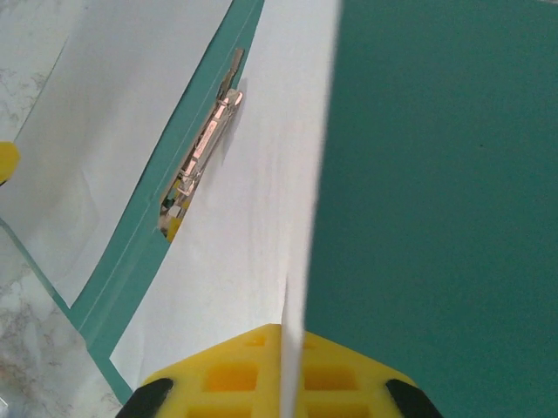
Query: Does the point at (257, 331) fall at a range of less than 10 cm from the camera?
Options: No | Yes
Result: Yes
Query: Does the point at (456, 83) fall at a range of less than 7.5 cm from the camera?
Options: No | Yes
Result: No
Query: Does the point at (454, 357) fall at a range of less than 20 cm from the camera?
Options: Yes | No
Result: Yes
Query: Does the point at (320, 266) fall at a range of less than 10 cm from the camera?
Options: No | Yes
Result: No
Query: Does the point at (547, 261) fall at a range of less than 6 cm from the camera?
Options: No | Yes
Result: No
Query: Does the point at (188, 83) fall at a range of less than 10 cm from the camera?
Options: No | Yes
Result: No
